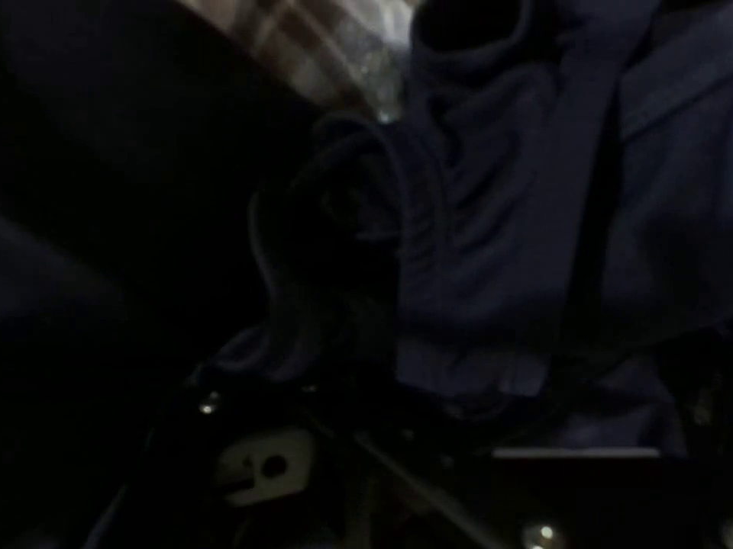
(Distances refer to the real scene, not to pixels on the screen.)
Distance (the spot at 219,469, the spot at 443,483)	3.8 cm
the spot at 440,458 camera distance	8.6 cm
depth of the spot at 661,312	11.4 cm
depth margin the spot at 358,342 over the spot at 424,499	6.1 cm
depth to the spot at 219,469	9.5 cm
